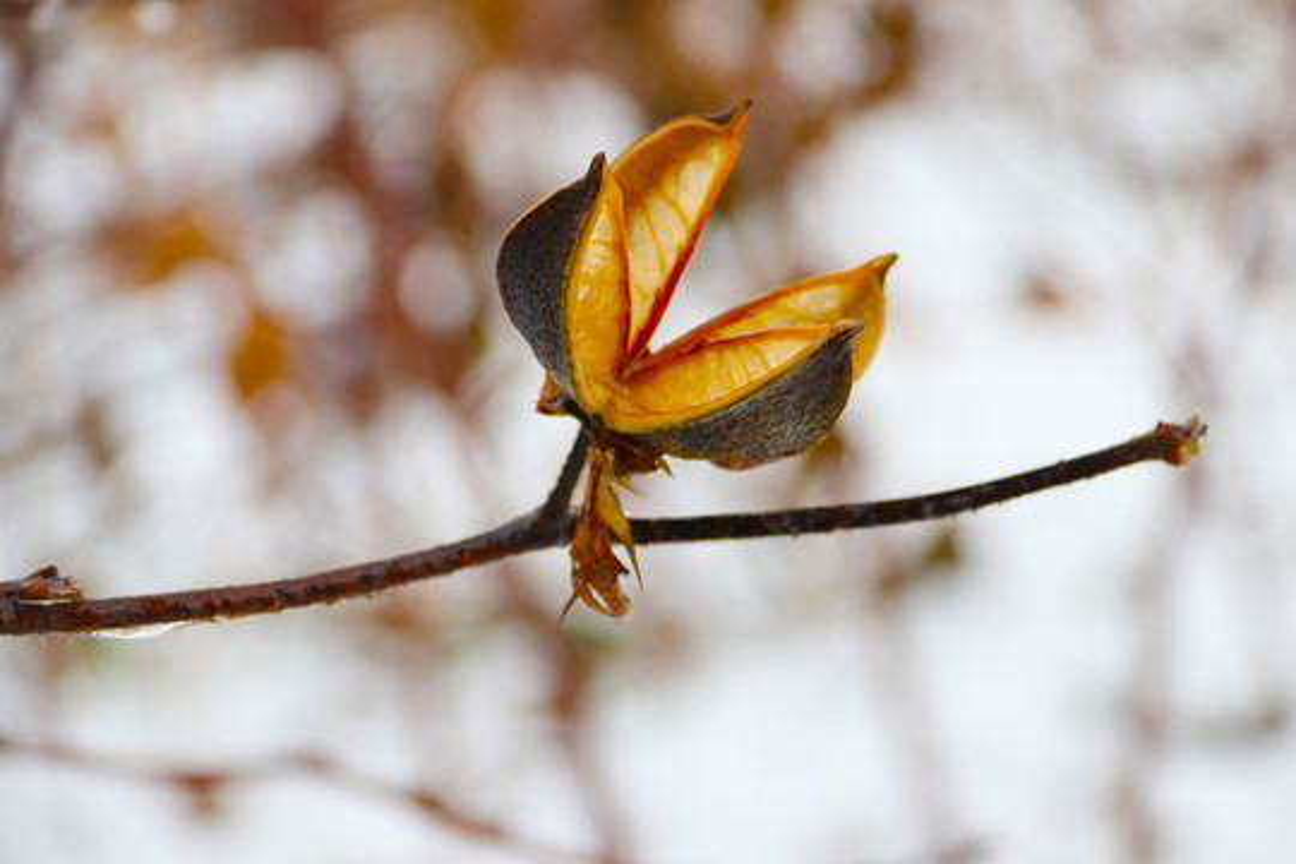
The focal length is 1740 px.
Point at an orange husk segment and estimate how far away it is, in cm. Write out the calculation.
Location: (670, 207)
Edges: (627, 356), (699, 118)
Size in the image = sqrt((699 - 627)^2 + (356 - 118)^2) = 249 px
Actual size ≈ 1.5 cm
Depth = focal length * actual size / size in the image = 1740 * 1.5 / 249 = 10.5 cm
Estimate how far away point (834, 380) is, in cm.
9.4
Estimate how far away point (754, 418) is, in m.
0.095
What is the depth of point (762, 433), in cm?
9.7
